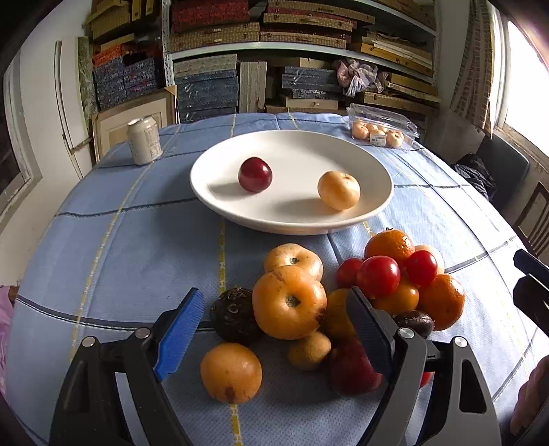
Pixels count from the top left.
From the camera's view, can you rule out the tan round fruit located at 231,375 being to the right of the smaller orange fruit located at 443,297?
yes
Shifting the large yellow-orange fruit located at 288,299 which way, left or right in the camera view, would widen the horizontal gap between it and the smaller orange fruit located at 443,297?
left
